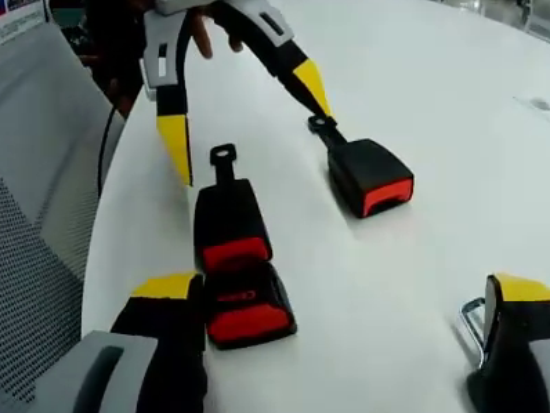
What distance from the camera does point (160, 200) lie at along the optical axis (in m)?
0.281

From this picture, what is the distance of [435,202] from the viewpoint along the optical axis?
0.768 feet

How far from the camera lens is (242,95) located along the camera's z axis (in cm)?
42.6

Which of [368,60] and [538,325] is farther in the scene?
[368,60]

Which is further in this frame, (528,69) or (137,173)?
(528,69)

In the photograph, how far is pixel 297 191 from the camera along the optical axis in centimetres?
26.9

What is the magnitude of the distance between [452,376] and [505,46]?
0.879m

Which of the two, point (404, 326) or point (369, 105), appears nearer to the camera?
point (404, 326)

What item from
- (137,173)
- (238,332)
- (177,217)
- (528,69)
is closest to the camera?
(238,332)

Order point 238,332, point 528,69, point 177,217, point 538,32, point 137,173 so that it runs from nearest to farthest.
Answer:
point 238,332 < point 177,217 < point 137,173 < point 528,69 < point 538,32

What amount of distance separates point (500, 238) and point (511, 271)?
35 mm

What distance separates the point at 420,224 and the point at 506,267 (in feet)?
0.274

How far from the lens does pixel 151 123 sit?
39.9 centimetres

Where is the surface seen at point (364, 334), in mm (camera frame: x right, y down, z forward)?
(52, 85, 170)

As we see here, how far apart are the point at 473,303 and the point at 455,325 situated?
20 millimetres

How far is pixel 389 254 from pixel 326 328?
2.94 inches

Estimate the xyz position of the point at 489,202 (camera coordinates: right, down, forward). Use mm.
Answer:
(198, 4, 222)

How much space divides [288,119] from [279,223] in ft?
0.556

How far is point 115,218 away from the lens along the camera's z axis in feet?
0.883

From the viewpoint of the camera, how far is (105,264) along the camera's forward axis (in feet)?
0.757

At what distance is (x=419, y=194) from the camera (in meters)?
0.245

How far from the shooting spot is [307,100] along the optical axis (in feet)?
0.699

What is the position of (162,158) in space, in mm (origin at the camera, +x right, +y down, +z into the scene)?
(-137, -52, 332)
